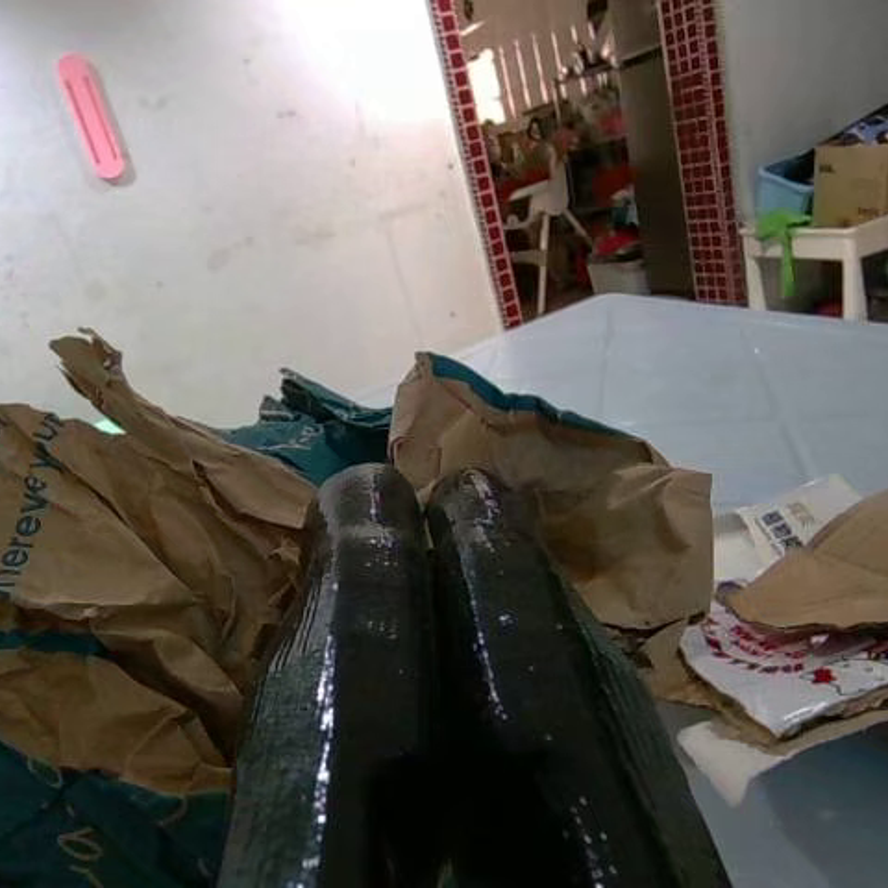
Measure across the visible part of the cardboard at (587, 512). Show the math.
Real span ≈ 5.5 cm
Edge pixels: (394, 410), (711, 578)
Apparent span = sqrt((711 - 394)^2 + (578 - 410)^2) = 359 px
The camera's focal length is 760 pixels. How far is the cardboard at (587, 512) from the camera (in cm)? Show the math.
Distance from the camera = focal length * real span / apparent span = 760 * 5.5 / 359 = 11.6 cm
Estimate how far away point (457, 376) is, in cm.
12.9
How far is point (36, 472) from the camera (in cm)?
10.4
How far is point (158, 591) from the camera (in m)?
0.10
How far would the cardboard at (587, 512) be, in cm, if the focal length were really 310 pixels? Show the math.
Distance from the camera = focal length * real span / apparent span = 310 * 5.5 / 359 = 4.7 cm
